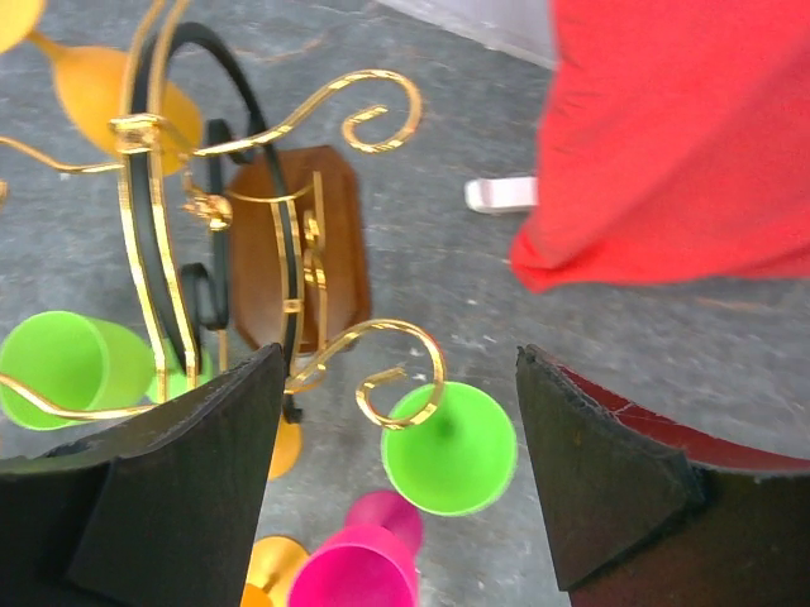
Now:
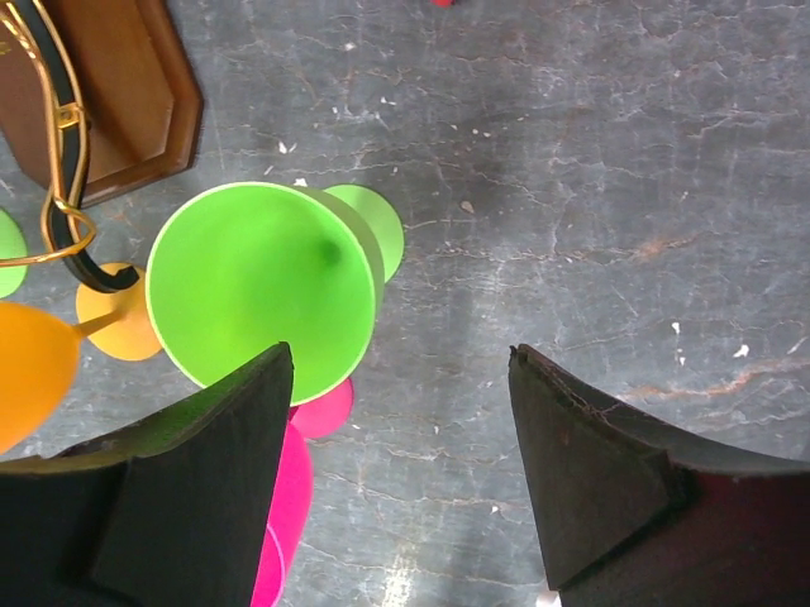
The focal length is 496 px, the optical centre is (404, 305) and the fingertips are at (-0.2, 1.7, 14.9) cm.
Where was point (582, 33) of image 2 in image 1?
[615, 325]
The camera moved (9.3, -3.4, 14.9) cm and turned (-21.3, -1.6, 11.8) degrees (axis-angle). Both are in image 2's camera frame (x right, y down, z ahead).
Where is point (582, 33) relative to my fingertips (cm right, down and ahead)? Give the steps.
Same point in image 1: (615, 325)
Lens distortion: too large to triangulate
Depth ≈ 29.0 cm
Right of the camera ≈ 10.6 cm
Down from the camera ≈ -16.1 cm
Offset = (right, down, depth) - fingertips = (10.6, -16.1, 29.0) - (-0.2, 1.7, 14.9) = (10.8, -17.8, 14.1) cm
Would the fingertips close on that exact spot? no
